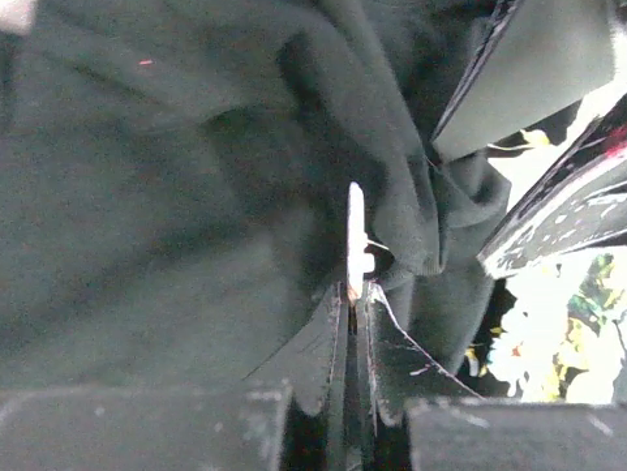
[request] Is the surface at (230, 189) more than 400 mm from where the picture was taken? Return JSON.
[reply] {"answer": false}
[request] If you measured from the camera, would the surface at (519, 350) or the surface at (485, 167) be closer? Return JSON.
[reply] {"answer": "surface at (485, 167)"}
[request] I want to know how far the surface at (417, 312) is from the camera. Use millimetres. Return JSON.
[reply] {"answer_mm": 237}
